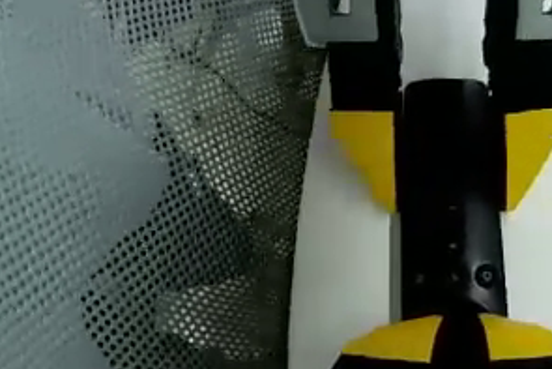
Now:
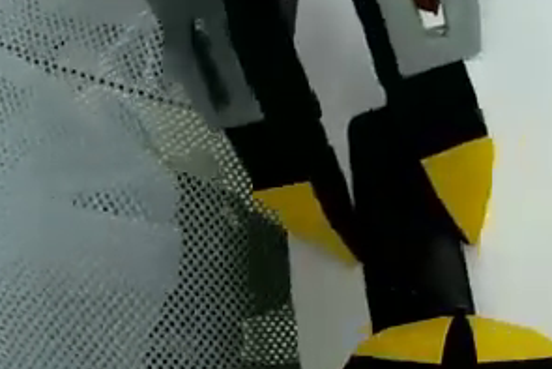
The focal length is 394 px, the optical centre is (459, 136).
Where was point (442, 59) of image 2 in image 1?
[550, 34]
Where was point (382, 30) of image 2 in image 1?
out of view
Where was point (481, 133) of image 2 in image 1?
out of view
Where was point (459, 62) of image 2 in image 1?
out of view
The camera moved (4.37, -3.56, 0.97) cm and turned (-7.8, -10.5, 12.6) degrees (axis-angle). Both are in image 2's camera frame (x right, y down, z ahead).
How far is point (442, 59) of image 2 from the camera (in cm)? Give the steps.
Same point in image 1: (550, 34)
Lens distortion: small
Without the rotation = (550, 34) rotated by (7.8, 10.5, -12.6) degrees = (603, -62)
Disparity in x = 603 − 442 = 161 px
Pixels from centre = 603 − 459 = 144 px
Depth = (focal length × move right − pixels from centre × move ahead) ÷ disparity = (394 × 4.37 − 144 × 0.97) ÷ 161 = (1721.78 − 139.68) ÷ 161 = 1582.1 ÷ 161 = 9.8 cm
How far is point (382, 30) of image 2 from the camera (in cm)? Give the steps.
Same point in image 1: out of view, so can't triangulate
Depth by eye ≈ 9.1 cm
